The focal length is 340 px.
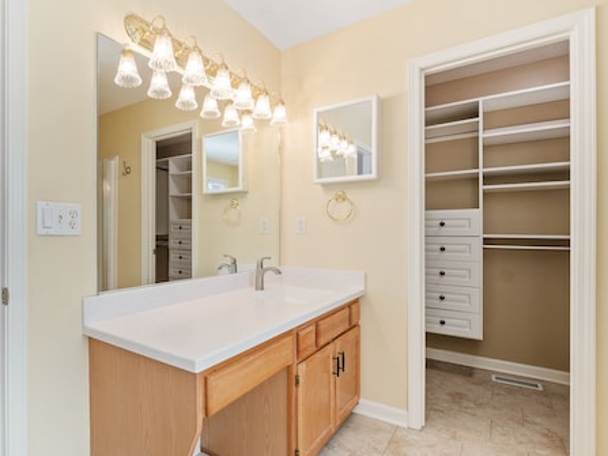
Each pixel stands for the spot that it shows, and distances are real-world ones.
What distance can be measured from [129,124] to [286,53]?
4.81ft

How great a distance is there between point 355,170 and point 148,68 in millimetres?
1283

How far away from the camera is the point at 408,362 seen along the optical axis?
2.05 metres

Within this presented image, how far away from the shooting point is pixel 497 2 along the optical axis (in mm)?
1927

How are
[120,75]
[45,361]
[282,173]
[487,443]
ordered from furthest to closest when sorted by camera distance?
[282,173]
[487,443]
[120,75]
[45,361]

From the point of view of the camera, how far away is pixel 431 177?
302 centimetres

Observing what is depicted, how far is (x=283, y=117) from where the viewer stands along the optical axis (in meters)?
2.27

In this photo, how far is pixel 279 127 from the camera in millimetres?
2427

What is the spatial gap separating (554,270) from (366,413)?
1.89 m

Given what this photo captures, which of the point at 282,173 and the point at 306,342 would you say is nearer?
the point at 306,342

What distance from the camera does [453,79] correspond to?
124 inches

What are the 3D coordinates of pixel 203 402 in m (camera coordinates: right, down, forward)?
(-0.31, 0.53, 0.97)

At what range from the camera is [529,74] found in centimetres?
288

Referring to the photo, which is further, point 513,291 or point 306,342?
point 513,291

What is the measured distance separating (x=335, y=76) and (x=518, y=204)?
1817mm

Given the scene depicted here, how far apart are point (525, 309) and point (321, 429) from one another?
2126 millimetres

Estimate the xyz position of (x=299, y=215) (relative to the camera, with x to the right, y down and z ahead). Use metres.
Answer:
(-0.05, -0.08, 2.37)

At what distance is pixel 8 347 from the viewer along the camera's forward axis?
3.16 ft

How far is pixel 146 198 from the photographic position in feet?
5.07

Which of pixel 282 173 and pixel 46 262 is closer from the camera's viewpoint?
pixel 46 262

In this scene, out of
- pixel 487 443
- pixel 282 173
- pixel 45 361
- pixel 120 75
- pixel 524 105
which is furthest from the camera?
pixel 524 105

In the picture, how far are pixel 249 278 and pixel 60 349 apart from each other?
1169 mm

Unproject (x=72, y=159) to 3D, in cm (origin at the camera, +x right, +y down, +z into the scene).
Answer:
(-87, -25, 117)
